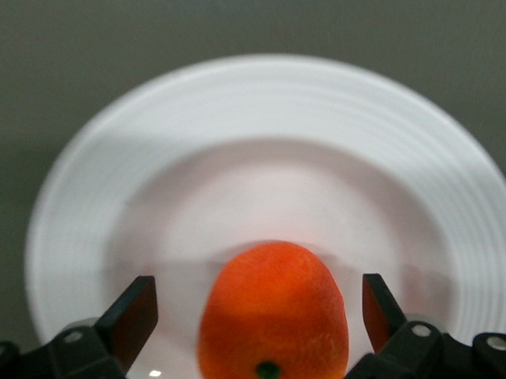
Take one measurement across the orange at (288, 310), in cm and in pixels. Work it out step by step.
Actual span ≈ 5.7 cm
Endpoints: (204, 310), (344, 310)
Span in the image = 344 − 204 = 140 px
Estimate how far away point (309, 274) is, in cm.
14.5
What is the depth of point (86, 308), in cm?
16.6
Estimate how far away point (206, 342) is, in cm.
13.4
